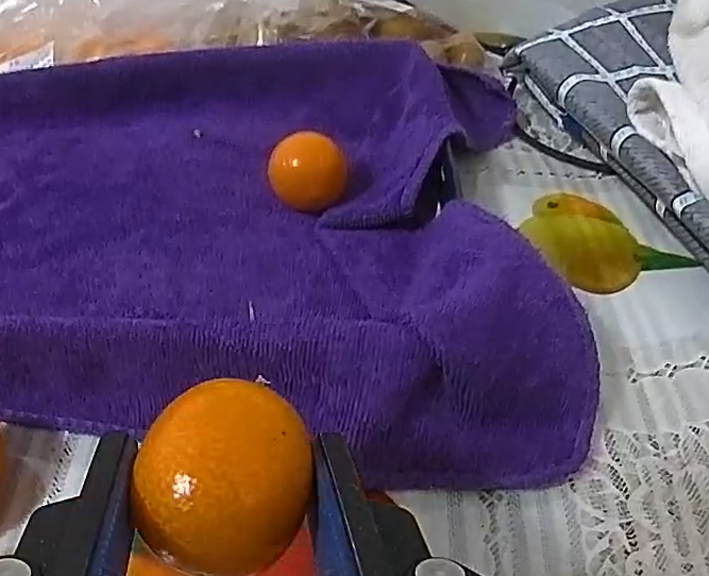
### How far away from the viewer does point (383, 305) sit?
8.3 in

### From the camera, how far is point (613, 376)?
7.7 in

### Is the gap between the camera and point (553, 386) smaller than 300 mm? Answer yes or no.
Yes

